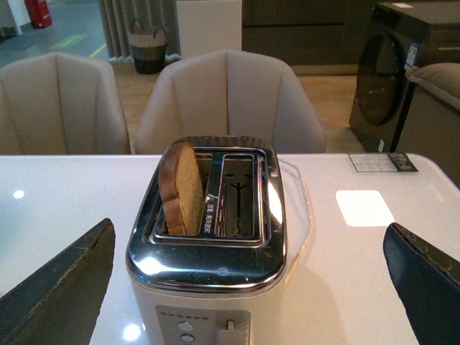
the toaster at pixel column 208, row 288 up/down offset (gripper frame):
down: 15.4 cm
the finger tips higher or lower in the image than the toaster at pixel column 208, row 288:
higher
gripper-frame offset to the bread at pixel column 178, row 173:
left: 5.3 cm / down: 11.2 cm / forward: 20.7 cm
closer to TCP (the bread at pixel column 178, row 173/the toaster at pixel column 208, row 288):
the toaster
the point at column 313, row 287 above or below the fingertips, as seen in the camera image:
below
